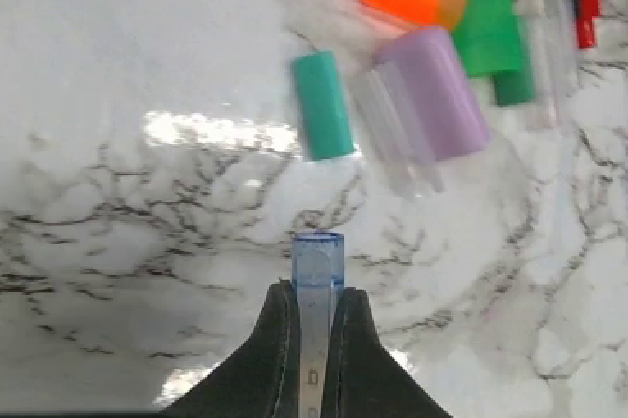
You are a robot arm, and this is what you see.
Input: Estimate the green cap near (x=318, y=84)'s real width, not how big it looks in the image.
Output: 1.2cm
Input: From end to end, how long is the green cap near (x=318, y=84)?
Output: 2.9cm
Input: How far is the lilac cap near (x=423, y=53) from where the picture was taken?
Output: 18.8cm
